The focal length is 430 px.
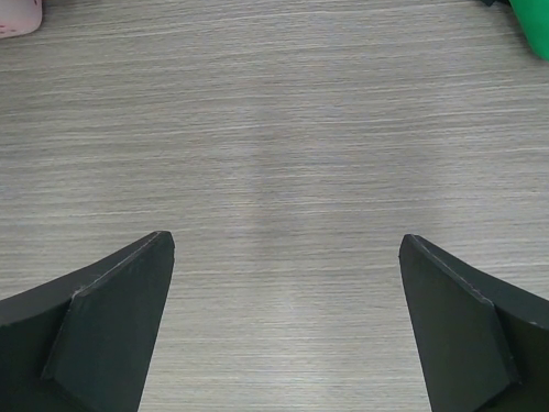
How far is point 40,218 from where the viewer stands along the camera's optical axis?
37.7 centimetres

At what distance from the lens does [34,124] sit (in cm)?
38.6

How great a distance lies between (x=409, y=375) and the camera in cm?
32.7

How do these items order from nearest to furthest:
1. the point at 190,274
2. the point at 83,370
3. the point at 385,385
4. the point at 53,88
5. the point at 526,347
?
1. the point at 526,347
2. the point at 83,370
3. the point at 385,385
4. the point at 190,274
5. the point at 53,88

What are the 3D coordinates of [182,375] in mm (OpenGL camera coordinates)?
(-73, -135, -350)

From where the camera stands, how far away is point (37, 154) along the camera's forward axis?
38.3cm

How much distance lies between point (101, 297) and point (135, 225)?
278 millimetres

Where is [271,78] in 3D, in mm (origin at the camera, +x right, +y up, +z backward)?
(-3, 108, -361)

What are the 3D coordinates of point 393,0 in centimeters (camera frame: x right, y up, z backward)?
(10.1, 17.4, -35.4)

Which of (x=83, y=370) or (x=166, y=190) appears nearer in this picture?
(x=83, y=370)

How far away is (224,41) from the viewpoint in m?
0.370

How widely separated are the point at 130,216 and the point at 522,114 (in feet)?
1.085

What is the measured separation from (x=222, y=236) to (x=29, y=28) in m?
0.253

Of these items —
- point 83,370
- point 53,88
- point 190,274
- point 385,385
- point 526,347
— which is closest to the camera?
point 526,347

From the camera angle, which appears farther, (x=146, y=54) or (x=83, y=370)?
(x=146, y=54)

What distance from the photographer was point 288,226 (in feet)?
1.144

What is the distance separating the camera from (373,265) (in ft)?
1.107

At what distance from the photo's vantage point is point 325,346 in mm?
337

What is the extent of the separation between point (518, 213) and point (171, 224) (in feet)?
0.912

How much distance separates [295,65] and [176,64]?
104 millimetres

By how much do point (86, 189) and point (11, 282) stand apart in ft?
0.333

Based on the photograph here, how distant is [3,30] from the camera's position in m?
0.366

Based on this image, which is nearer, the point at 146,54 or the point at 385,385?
the point at 385,385
